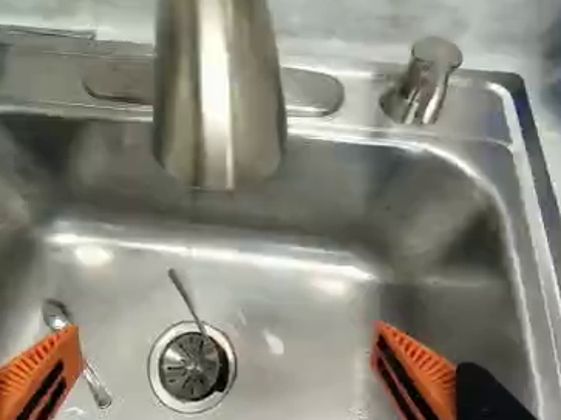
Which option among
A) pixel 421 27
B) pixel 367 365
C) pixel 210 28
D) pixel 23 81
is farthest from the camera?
pixel 367 365

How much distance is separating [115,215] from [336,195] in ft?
0.944

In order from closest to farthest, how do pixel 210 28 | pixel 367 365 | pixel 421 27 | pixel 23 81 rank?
pixel 210 28 → pixel 23 81 → pixel 421 27 → pixel 367 365

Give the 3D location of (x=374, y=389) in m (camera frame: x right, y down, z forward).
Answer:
(0.113, 0.220, 0.452)

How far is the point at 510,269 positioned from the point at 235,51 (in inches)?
11.75

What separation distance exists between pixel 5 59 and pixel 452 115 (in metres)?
0.461

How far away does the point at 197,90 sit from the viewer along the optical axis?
0.123m

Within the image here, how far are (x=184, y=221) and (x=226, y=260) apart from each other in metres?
0.078

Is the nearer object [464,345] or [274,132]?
[274,132]

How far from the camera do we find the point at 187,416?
42.0cm

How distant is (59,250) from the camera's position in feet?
1.540

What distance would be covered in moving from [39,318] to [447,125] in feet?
1.701

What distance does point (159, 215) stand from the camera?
478 mm

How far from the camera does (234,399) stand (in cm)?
43.7

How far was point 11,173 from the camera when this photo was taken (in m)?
0.396

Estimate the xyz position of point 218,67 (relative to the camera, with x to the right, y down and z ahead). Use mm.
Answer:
(-21, -46, 124)

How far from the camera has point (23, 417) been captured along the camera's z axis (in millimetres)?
113

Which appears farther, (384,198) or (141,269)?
(141,269)

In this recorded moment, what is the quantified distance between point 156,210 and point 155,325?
0.502ft

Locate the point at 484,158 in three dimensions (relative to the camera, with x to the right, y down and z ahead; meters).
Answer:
(0.182, -0.045, 0.374)

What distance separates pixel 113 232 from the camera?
0.485m

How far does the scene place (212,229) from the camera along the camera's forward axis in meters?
0.492

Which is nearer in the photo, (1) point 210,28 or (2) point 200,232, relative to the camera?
(1) point 210,28
